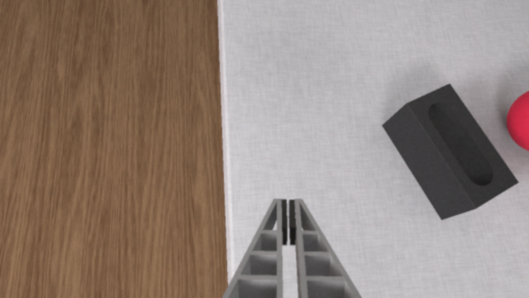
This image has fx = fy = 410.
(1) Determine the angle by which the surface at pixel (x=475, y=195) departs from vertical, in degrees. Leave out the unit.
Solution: 90
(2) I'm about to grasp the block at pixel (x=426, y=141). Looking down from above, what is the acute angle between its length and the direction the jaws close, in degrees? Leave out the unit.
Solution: 61
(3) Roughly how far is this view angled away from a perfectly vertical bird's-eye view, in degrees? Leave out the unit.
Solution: 23
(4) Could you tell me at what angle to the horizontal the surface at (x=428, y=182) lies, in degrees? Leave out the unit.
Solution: 90
